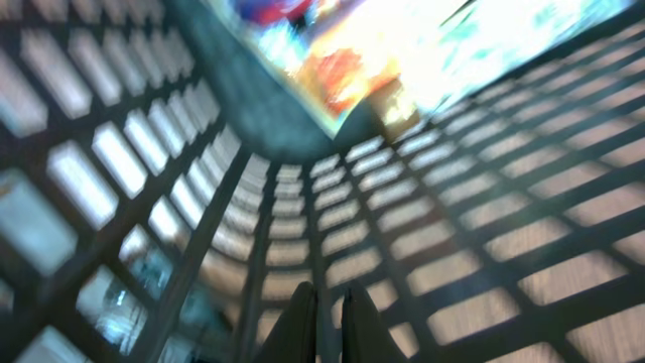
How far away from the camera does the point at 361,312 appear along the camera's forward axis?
72mm

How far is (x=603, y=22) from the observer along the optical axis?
0.785 ft
